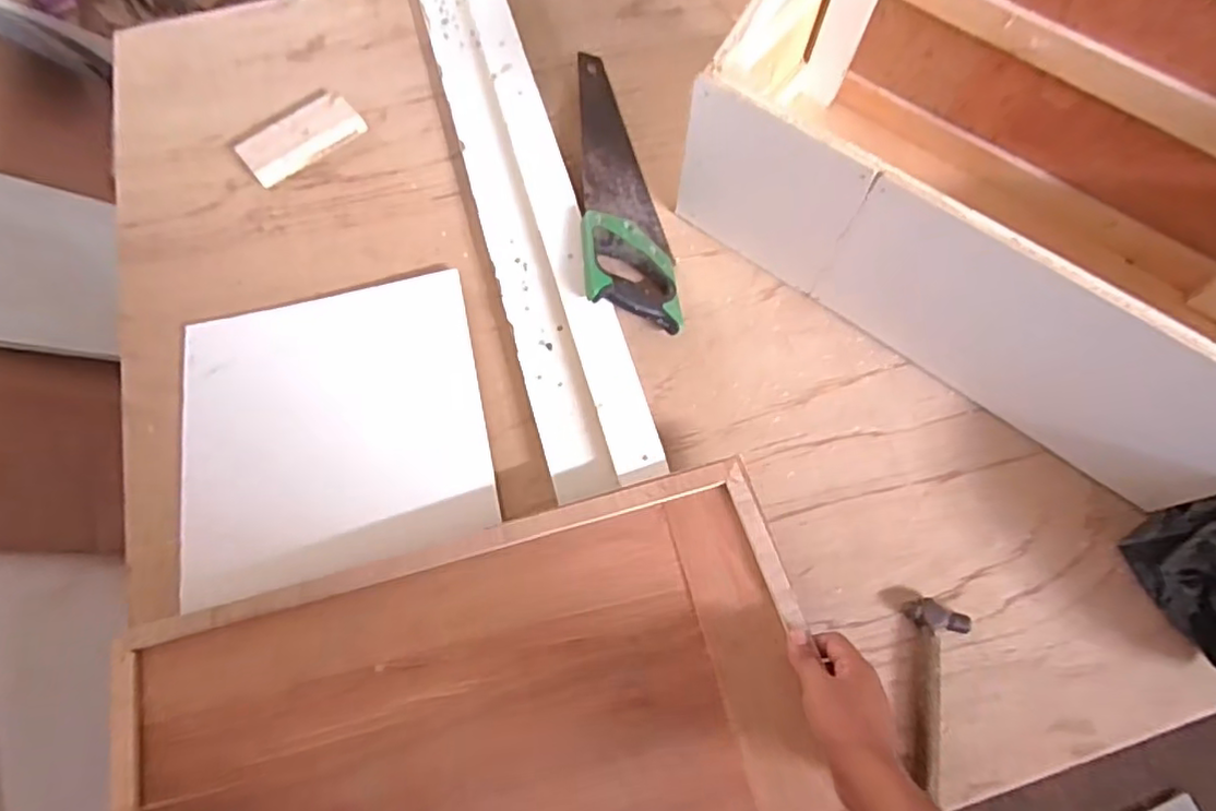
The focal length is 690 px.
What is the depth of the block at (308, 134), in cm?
91.7
